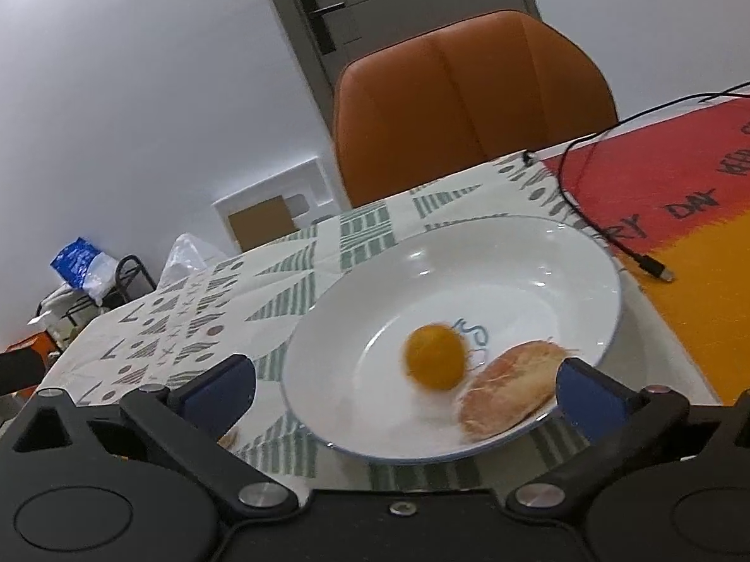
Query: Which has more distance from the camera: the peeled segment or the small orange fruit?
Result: The small orange fruit.
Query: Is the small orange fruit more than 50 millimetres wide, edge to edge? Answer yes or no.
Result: No.
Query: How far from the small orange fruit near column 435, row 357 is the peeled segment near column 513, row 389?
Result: Roughly 49 millimetres.
